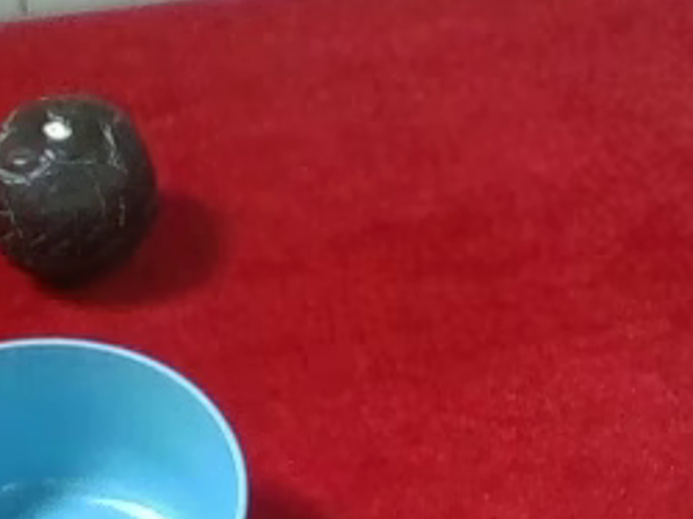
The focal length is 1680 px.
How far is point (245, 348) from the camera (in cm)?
53.3
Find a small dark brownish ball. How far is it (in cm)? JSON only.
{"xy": [67, 181], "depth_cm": 52.1}
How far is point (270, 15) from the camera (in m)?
0.661
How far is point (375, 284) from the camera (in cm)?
55.1
